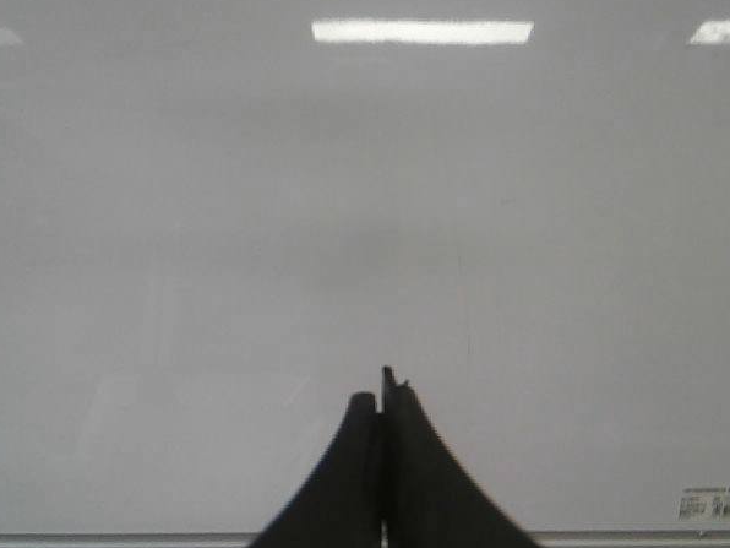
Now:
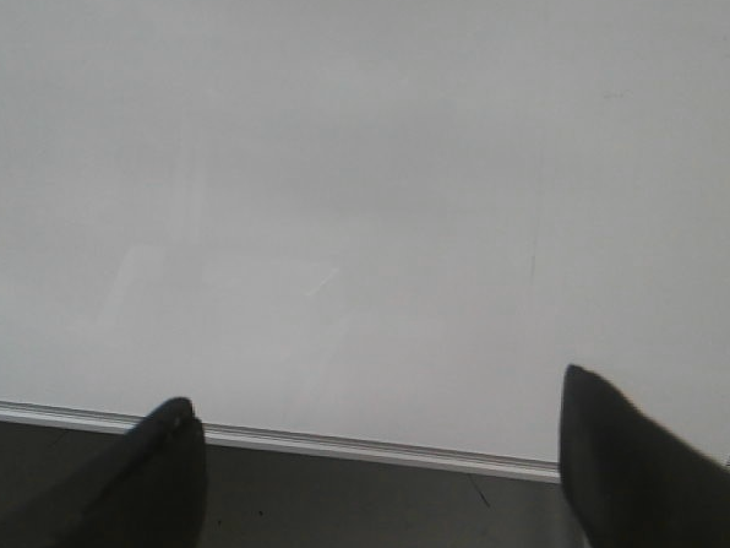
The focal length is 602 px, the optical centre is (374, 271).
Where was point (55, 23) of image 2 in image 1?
[35, 180]
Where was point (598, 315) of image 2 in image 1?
[532, 385]
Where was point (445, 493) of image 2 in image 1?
out of view
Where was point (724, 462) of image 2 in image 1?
[676, 511]
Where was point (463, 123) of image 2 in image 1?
[389, 229]
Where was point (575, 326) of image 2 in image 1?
[514, 397]
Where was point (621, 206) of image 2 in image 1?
[532, 286]
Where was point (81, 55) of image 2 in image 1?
[57, 204]
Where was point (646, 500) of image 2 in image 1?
on the gripper
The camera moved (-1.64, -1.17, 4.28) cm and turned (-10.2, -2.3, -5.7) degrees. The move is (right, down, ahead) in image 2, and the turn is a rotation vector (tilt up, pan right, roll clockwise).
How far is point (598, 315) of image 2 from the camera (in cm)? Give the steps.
Same point in image 1: (532, 385)
Lens distortion: small
Without the rotation = (532, 385) rotated by (10.2, 2.3, 5.7) degrees = (548, 293)
Parallax in x = 548 − 598 = -50 px
Pixels from centre = 548 − 374 = 174 px
Depth = (focal length × move right − pixels from centre × move ahead) / parallax = (602 × (-1.64) − 174 × 4.28) / (-50) = (-987.28 − 744.72) / (-50) = -1732 / (-50) = 34.6 cm
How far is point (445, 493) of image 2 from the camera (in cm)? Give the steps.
Same point in image 1: out of view, so can't triangulate
Depth ≈ 106.1 cm
